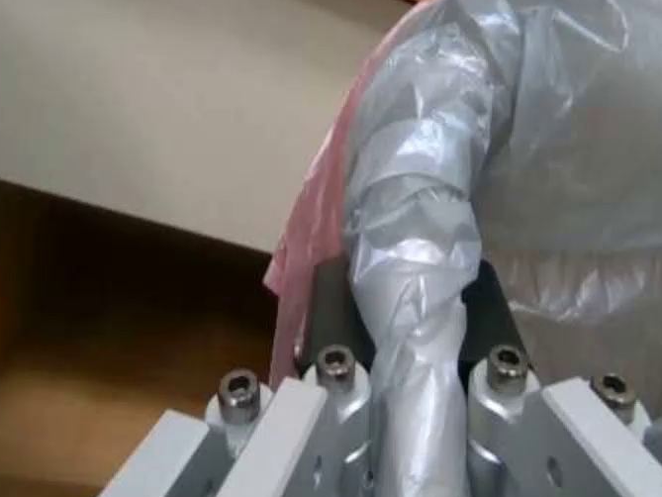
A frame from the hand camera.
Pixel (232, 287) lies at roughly 25 in from the camera.
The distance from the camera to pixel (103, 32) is 10 in.
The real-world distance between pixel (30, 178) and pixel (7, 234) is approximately 7 in.
